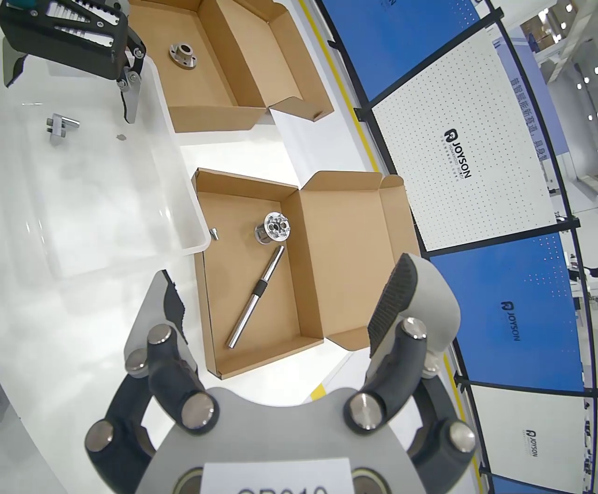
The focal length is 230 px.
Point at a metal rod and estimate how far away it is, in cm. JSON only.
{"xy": [260, 287], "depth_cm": 43.2}
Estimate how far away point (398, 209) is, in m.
0.521
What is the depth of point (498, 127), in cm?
141.8
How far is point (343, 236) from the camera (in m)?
0.484
